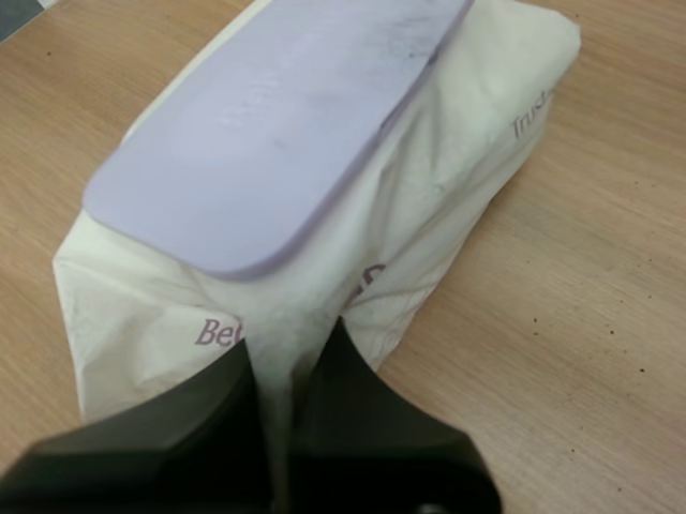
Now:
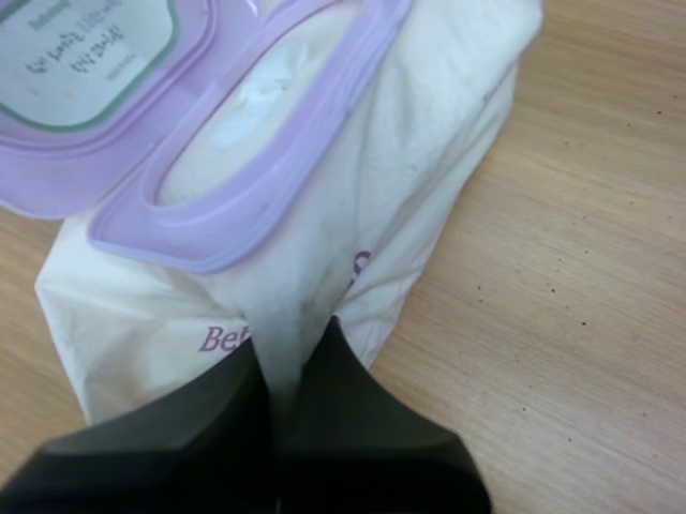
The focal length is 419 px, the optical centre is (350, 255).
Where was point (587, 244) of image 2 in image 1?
[651, 289]
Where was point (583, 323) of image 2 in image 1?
[641, 370]
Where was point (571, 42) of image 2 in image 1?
[650, 79]
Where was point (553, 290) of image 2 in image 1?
[612, 332]
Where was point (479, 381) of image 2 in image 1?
[528, 416]
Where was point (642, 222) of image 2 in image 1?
out of view
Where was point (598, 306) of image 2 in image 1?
[658, 354]
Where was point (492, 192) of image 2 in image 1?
[555, 224]
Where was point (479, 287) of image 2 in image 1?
[535, 319]
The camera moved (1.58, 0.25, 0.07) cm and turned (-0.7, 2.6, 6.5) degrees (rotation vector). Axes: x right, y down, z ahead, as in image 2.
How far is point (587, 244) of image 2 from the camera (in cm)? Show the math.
In image 1: (651, 289)
Lens distortion: small
Corrected for the turn = (651, 289) rotated by (0.7, -2.6, -6.5) degrees = (625, 251)
Parallax in x = 625 - 587 = 38 px
Pixels from centre = 625 - 350 = 275 px
Depth = (focal length * move right - pixels from centre * move ahead) / parallax = (419 * 1.58 - 275 * 0.07) / 38 = (662.02 - 19.25) / 38 = 642.77 / 38 = 16.9 cm
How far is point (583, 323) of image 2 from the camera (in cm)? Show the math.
In image 1: (641, 370)
Lens distortion: small
Corrected for the turn = (641, 370) rotated by (0.7, -2.6, -6.5) degrees = (623, 330)
Parallax in x = 623 - 583 = 40 px
Pixels from centre = 623 - 350 = 273 px
Depth = (focal length * move right - pixels from centre * move ahead) / parallax = (419 * 1.58 - 273 * 0.07) / 40 = (662.02 - 19.11) / 40 = 642.91 / 40 = 16.1 cm
